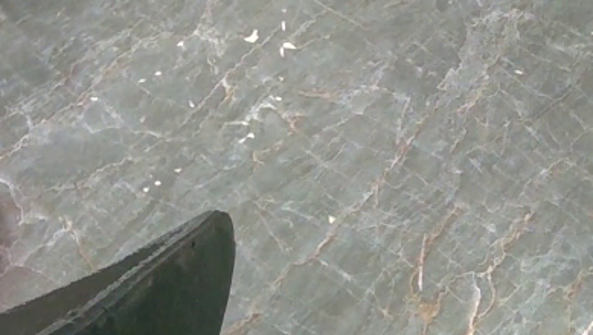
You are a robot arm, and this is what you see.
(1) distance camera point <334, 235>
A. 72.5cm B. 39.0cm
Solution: B
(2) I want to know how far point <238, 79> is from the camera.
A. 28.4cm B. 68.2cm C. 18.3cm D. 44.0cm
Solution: D
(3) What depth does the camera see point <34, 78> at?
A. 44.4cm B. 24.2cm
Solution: A
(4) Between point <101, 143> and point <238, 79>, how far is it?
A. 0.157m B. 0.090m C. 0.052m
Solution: B
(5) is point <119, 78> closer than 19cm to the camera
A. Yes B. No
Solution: B
